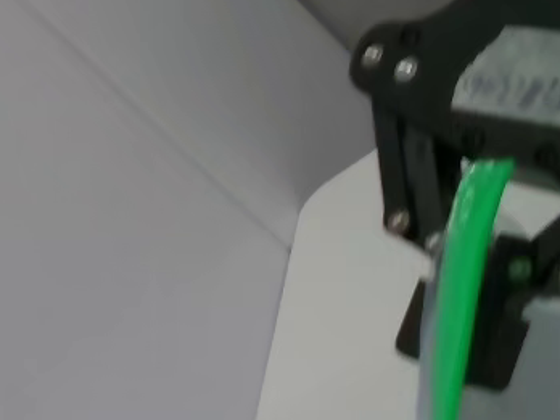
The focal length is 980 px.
What depth would a depth sensor at the camera report for point (118, 396)?
[A] 1.080m
[B] 0.548m
[C] 2.126m
[D] 4.185m
[B]
How far is point (554, 115) to point (118, 396)?
[A] 0.481m
[B] 0.270m
[A]
how much further back is point (306, 245) compared to point (554, 115)
[A] 0.343m
[B] 1.206m
[C] 0.643m
[C]
Find the depth of point (206, 275).
[A] 0.649m
[B] 0.304m
[C] 1.386m
[A]
